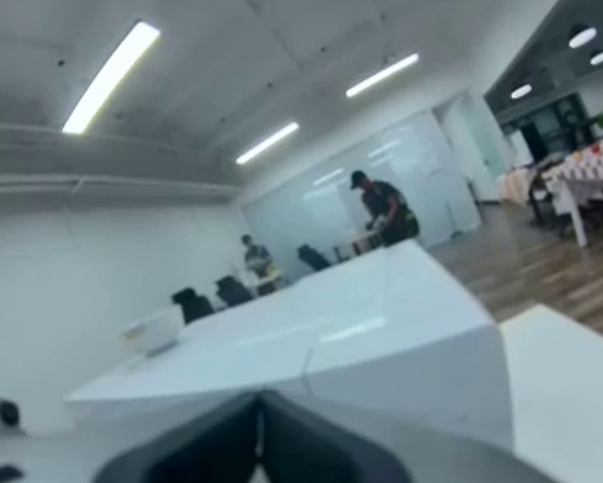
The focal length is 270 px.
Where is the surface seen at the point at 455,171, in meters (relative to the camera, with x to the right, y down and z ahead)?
(2.841, -1.283, 4.673)

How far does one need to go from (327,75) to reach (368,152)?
163.6 centimetres

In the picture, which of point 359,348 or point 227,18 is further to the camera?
point 227,18

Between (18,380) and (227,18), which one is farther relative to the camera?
(227,18)

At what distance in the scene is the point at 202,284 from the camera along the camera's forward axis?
4.21 metres

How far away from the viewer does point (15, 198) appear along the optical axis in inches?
80.20

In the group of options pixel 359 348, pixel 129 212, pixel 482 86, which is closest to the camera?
pixel 359 348

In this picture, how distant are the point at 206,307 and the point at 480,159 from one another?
541.6 centimetres

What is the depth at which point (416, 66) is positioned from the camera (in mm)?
4570

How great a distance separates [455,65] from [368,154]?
7.883ft

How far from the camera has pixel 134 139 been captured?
9.057 ft

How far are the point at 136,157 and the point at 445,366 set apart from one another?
4.56m

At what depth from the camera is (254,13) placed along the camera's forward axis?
2.70 m

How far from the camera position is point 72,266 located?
8.029 ft

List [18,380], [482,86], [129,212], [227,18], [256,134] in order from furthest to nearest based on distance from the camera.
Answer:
1. [256,134]
2. [482,86]
3. [129,212]
4. [227,18]
5. [18,380]

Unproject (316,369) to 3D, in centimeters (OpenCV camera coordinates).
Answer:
(0.9, 6.7, 13.1)

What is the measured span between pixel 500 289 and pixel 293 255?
3988mm

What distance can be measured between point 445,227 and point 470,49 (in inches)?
120.98

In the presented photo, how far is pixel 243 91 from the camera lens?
165.29 inches

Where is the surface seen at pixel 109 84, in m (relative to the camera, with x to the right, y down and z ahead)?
(-1.441, -1.270, 1.623)

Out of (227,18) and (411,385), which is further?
(227,18)

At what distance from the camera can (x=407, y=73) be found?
15.280 feet

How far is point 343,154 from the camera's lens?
205.31 inches
